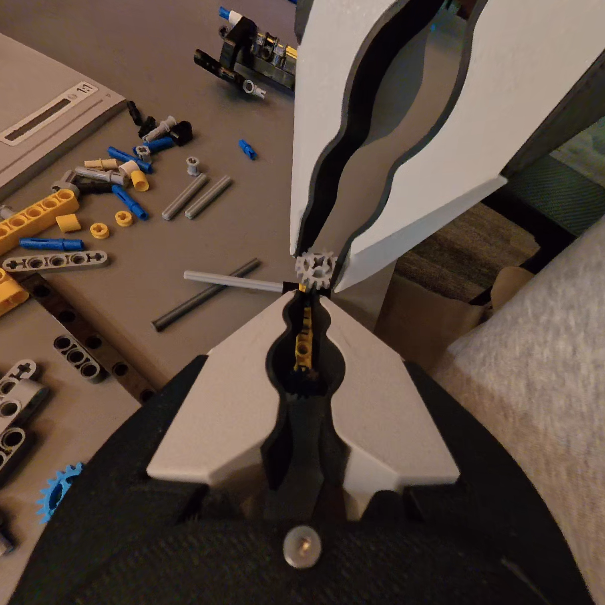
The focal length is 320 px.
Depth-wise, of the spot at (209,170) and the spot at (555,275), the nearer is the spot at (555,275).
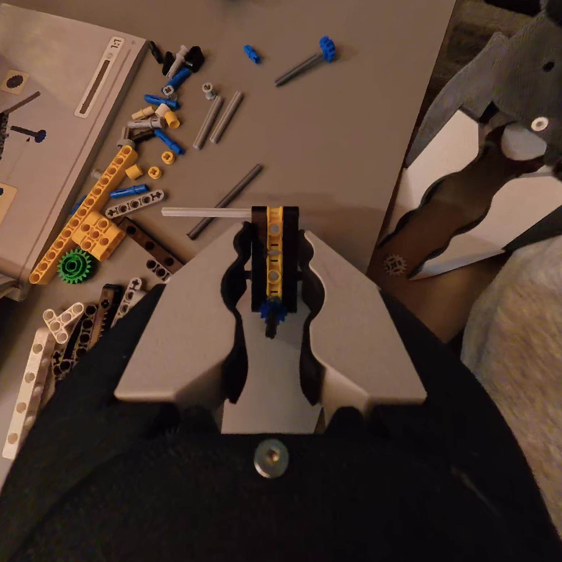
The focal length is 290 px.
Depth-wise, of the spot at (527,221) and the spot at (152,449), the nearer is the spot at (152,449).
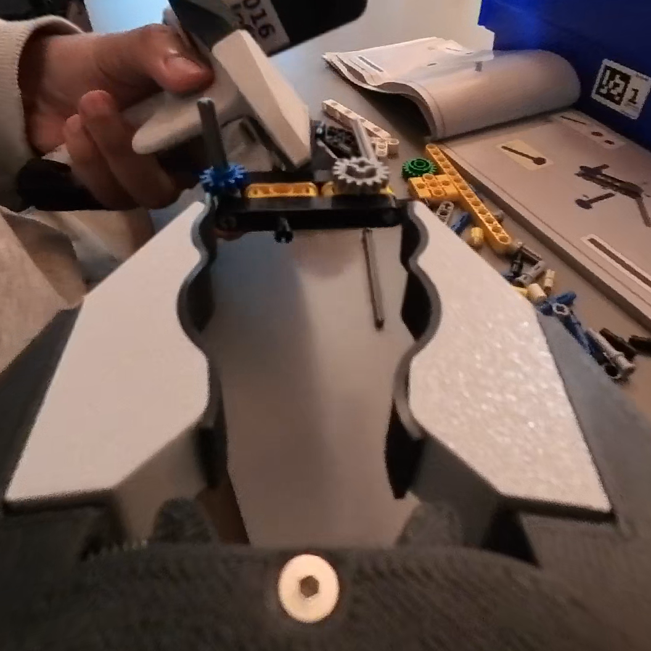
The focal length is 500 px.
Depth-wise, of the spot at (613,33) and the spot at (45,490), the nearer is the spot at (45,490).
